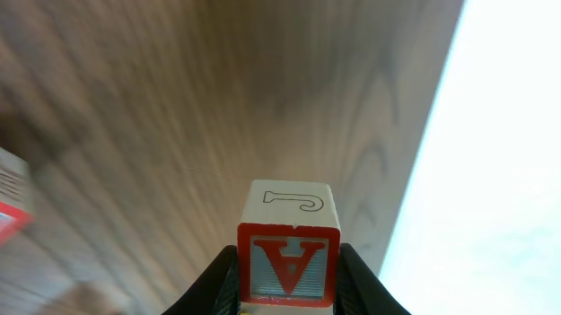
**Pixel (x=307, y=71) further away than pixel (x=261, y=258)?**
yes

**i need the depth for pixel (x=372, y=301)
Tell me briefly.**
Roughly 0.059 meters from the viewpoint.

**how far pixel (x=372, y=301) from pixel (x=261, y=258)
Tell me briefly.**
About 0.035 meters, straight-line.

